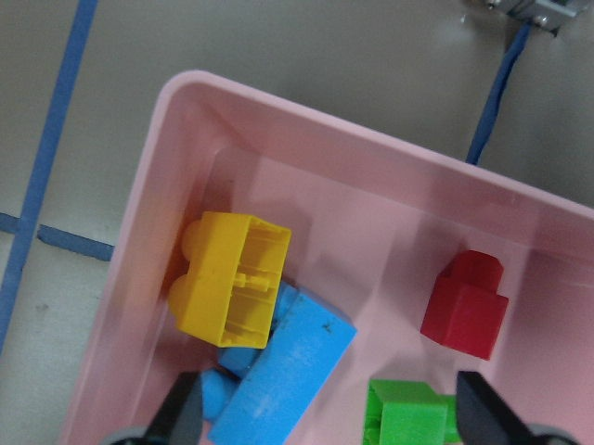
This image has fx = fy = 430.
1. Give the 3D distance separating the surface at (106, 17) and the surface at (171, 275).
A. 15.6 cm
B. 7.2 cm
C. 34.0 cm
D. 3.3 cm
A
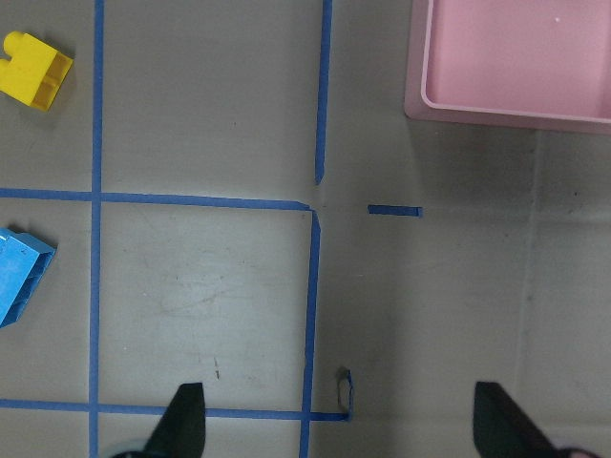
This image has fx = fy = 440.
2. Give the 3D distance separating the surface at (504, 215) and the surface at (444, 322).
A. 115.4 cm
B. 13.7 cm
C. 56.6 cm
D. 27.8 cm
B
